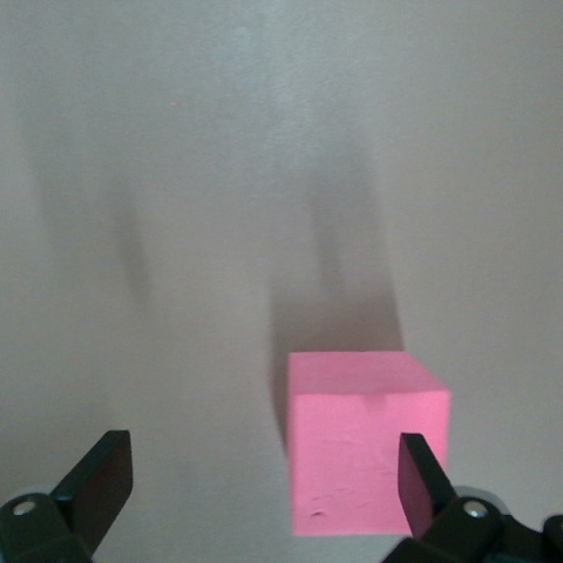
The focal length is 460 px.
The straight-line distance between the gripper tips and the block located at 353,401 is 0.039 m.
